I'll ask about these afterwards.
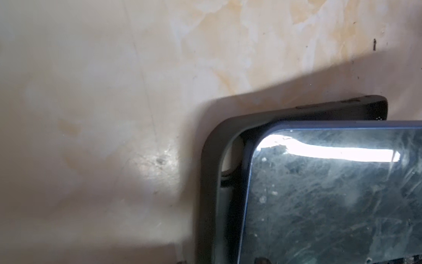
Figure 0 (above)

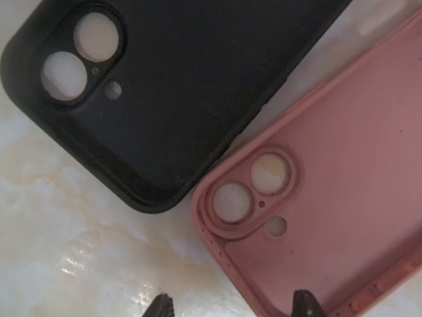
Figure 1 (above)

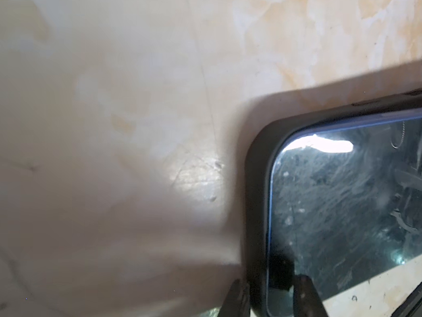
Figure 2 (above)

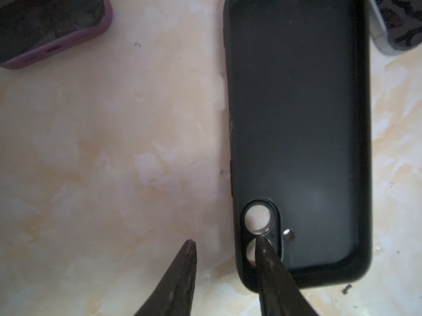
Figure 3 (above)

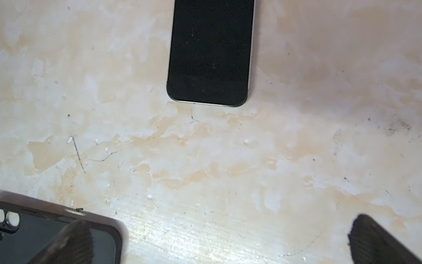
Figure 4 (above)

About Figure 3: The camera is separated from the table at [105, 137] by 104 mm.
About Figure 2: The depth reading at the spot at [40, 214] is 67 mm.
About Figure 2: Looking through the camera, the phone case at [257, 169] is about 80 mm away.
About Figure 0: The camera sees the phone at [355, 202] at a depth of 112 mm.
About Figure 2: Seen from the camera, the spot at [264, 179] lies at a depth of 78 mm.
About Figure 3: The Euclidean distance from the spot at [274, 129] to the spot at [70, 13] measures 119 mm.
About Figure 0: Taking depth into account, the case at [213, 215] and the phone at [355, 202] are 66 mm apart.
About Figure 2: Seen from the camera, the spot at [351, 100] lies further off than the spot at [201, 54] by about 32 mm.
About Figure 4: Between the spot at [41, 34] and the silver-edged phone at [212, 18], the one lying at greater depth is the spot at [41, 34].
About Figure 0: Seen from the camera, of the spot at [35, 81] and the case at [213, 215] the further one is the case at [213, 215].
